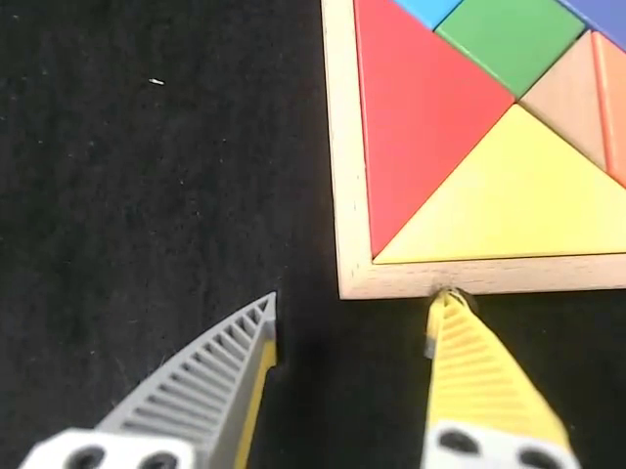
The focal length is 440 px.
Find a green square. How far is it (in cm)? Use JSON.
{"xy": [514, 38], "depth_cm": 14.3}
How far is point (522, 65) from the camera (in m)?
0.142
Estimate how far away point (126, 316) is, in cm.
13.8
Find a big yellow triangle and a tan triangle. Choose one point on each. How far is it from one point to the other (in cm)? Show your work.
Big yellow triangle: at (524, 195), depth ~ 13.5 cm
Tan triangle: at (563, 100), depth ~ 14.0 cm
Gap in the image plane ~ 3.4 cm
Depth gap = 14.0 - 13.5 = 0.5 cm
Distance = sqrt(gap in the image plane**2 + depth gap**2) = sqrt(3.4**2 + 0.5**2) = 3.4 cm
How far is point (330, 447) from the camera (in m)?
0.131
